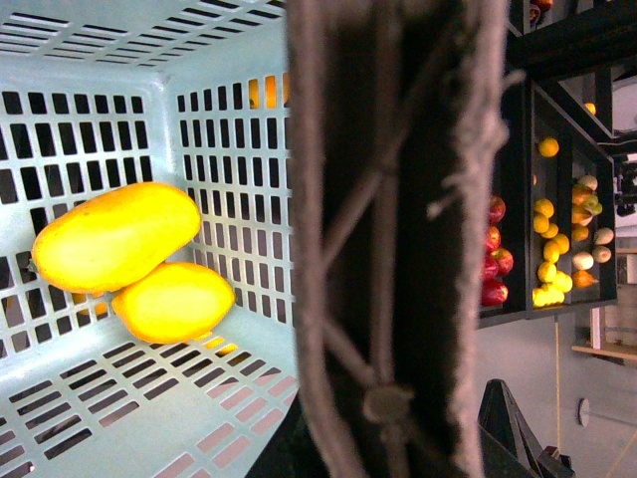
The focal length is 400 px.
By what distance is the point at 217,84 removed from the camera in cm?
27.7

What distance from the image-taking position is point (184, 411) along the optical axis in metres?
0.248

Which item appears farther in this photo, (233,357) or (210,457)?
(233,357)

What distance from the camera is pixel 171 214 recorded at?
28.0 cm

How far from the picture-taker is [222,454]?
21.8cm

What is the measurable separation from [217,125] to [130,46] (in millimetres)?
73

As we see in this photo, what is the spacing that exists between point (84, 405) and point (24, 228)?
0.121 metres

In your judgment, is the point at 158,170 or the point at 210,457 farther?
the point at 158,170

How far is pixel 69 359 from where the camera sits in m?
0.288

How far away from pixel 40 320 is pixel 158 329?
0.078 m

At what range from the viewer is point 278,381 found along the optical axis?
27.2 centimetres

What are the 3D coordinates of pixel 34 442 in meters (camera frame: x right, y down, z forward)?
(-0.162, 0.113, 0.225)

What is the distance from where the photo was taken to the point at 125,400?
0.258m

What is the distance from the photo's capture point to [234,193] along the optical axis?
0.294 m

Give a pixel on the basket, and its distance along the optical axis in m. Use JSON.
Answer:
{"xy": [91, 130], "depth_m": 0.279}

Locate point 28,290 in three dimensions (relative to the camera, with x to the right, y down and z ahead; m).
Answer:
(-0.194, 0.031, 0.264)

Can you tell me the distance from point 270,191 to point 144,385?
0.159 meters
